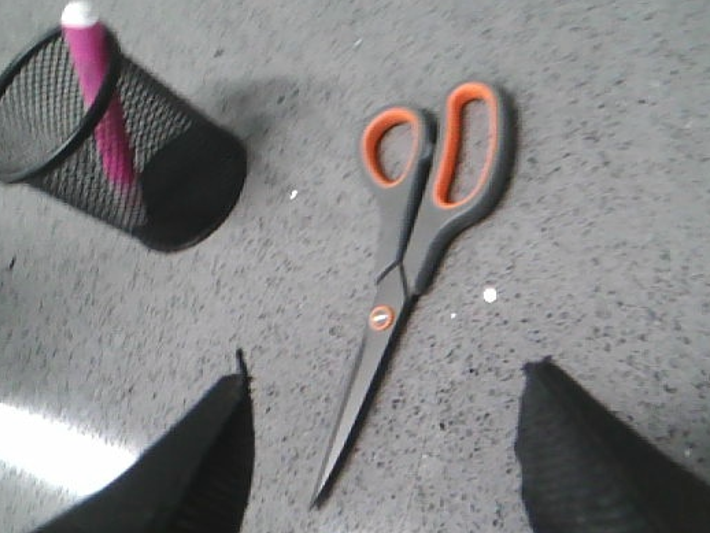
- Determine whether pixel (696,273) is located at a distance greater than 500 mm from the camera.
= Nope.
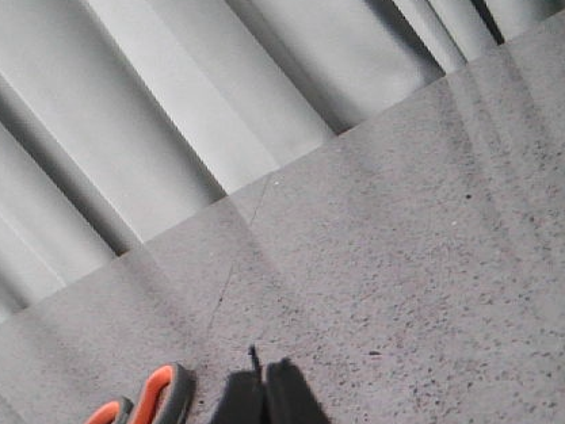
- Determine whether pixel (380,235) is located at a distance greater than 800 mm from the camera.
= Nope.
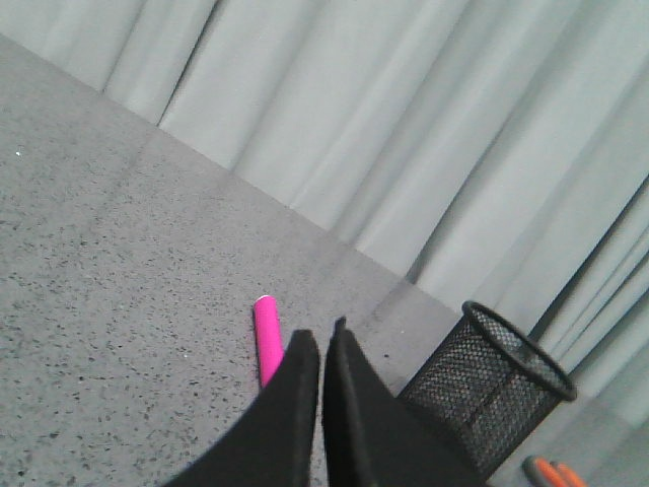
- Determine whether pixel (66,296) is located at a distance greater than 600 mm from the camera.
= Nope.
